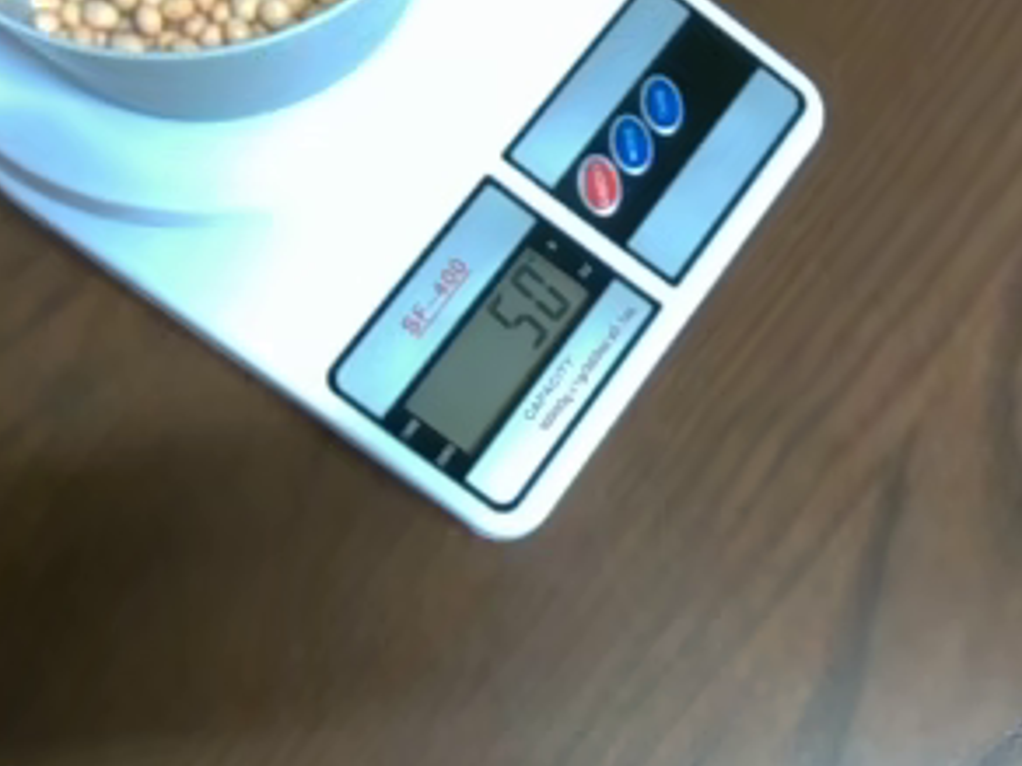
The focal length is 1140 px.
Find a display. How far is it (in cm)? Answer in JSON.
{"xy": [526, 313], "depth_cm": 28.2}
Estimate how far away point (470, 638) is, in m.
0.281
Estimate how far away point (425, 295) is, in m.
0.277
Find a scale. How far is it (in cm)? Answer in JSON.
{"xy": [442, 239], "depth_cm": 28.0}
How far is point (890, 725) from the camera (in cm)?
28.8
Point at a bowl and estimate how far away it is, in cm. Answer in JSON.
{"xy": [232, 75], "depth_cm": 22.9}
